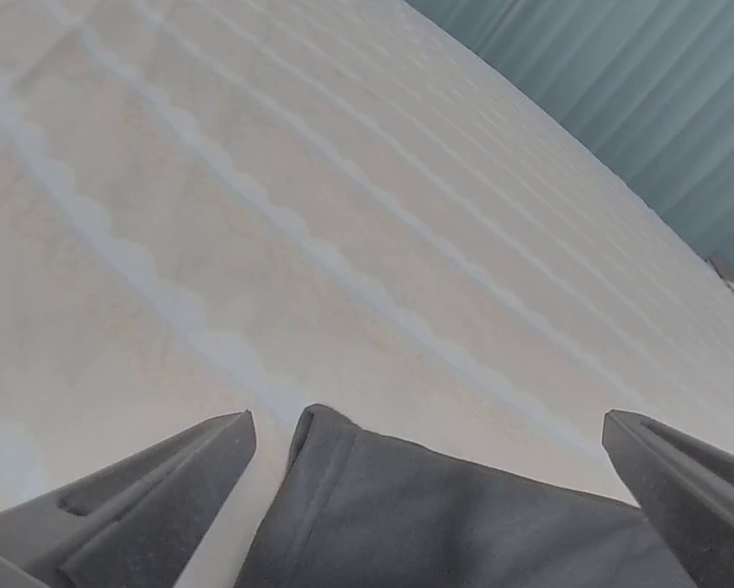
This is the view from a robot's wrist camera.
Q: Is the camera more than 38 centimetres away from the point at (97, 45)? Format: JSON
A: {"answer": false}
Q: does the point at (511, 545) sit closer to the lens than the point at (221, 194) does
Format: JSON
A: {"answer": true}
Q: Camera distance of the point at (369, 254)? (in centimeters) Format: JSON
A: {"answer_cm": 21.7}
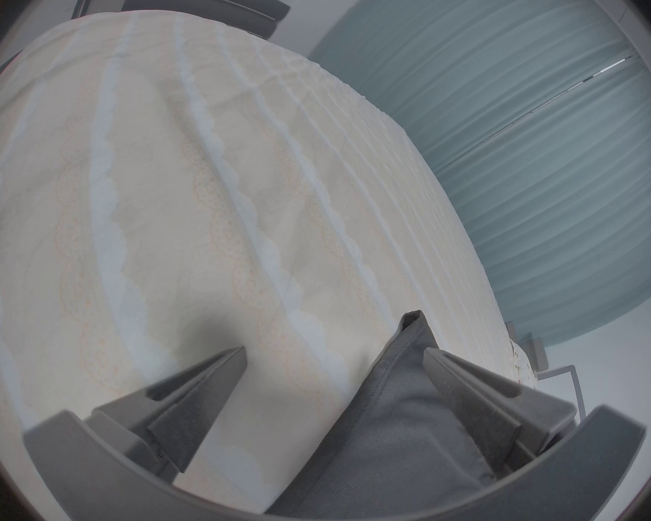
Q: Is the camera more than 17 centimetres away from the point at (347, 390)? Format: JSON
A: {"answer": false}
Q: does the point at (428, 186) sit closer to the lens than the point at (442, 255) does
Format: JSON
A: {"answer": false}
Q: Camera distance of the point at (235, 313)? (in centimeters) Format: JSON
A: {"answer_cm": 8.9}
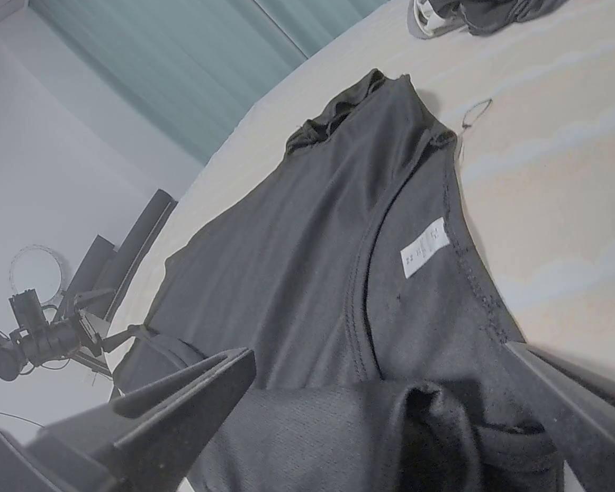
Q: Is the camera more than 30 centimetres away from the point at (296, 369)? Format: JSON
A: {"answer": false}
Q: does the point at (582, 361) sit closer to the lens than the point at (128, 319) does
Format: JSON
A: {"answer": true}
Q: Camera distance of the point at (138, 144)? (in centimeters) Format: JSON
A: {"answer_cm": 224.9}
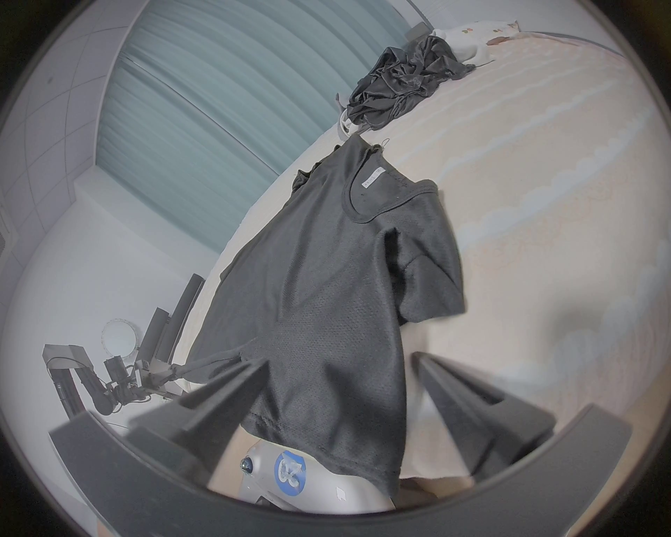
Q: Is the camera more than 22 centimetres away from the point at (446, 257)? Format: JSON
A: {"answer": false}
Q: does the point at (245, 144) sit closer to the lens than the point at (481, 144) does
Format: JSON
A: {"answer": false}
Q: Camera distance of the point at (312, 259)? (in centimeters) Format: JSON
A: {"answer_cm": 20.2}
